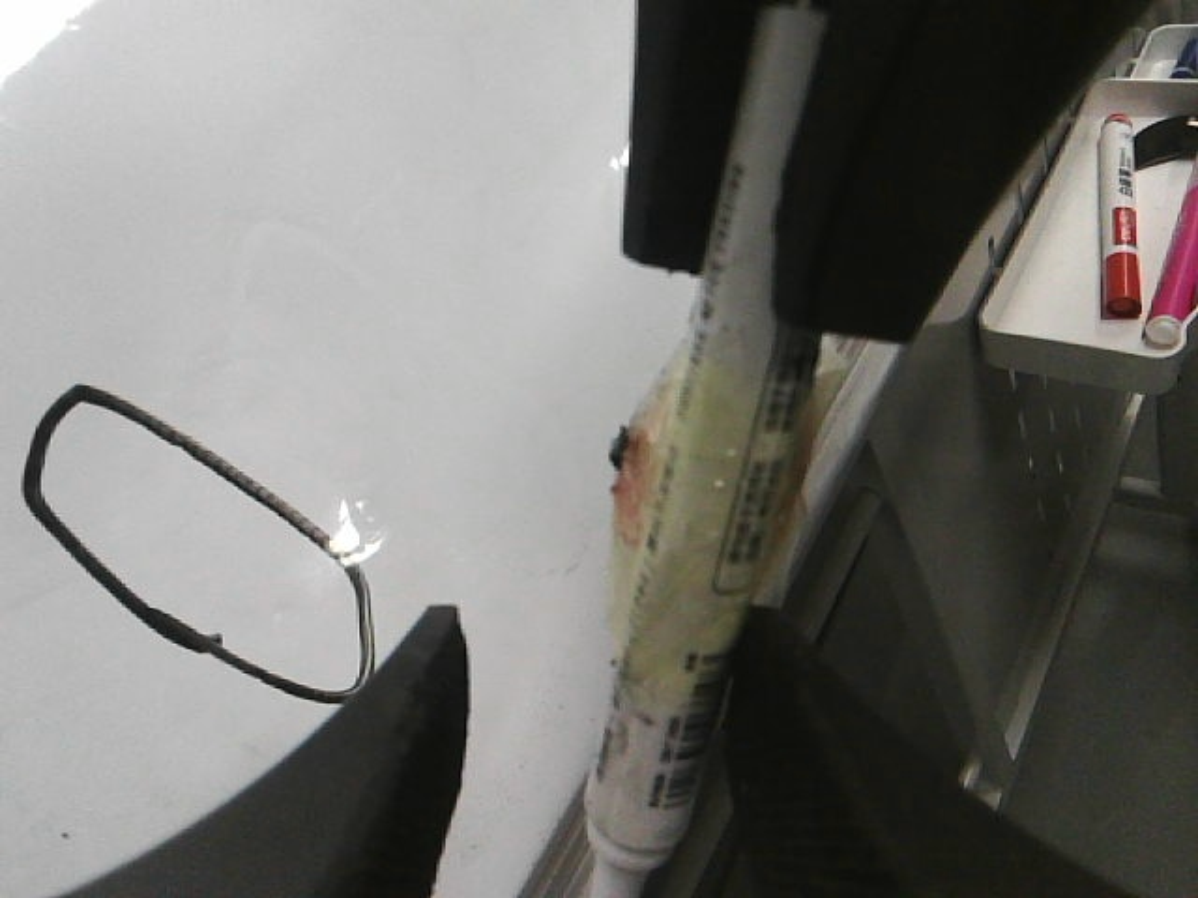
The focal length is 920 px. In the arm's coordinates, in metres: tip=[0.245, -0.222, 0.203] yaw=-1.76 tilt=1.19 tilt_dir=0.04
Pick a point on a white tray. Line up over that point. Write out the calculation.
White tray: at (1067, 318)
Where the gripper would land: (615, 693)
Gap right in the image ≈ 0.117 m
Gap up in the image ≈ 0.287 m
Image right, in the arm's axes = (cos(yaw), sin(yaw)) = (cos(-1.76), sin(-1.76)) = (-0.188, -0.982)
Image up, in the arm's axes = (-sin(yaw), cos(yaw)) = (0.982, -0.188)
Move = gap right × image right + gap up × image up = 0.117 × (-0.188, -0.982) + 0.287 × (0.982, -0.188) = (0.260, -0.169) m
Goal = tip + move = (0.245, -0.222) + (0.260, -0.169) = (0.505, -0.391) m
Length of the move = √(0.260² + (-0.169)²) = 0.310 m
Lined up before the move (within 0.02 m)? 0.310 ≥ 0.02, so no
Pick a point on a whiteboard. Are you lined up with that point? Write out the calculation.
Whiteboard: at (373, 246)
Where the gripper would land: (615, 693)
Gap right in the image ≈ -0.061 m
Gap up in the image ≈ 0.128 m
Image right, in the arm's axes = (cos(yaw), sin(yaw)) = (cos(-1.76), sin(-1.76)) = (-0.188, -0.982)
Image up, in the arm's axes = (-sin(yaw), cos(yaw)) = (0.982, -0.188)
Move = gap right × image right + gap up × image up = -0.061 × (-0.188, -0.982) + 0.128 × (0.982, -0.188) = (0.137, 0.036) m
Goal = tip + move = (0.245, -0.222) + (0.137, 0.036) = (0.382, -0.186) m
Length of the move = √(0.137² + 0.036²) = 0.142 m
Lined up (within 0.02 m)? 0.142 ≥ 0.02, so no
